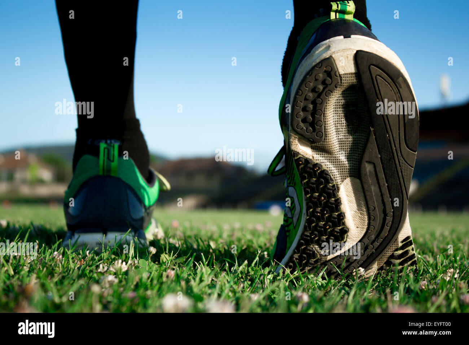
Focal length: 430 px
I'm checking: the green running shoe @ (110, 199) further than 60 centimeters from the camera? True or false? False.
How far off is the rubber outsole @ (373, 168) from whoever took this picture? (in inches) Approx. 14.7 inches.
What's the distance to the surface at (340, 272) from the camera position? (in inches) Approx. 14.6 inches.
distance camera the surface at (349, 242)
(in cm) Approx. 37.3 centimeters.
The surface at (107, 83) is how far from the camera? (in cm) Approx. 46.2 centimeters.
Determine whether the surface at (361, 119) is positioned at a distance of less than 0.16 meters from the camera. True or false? False.
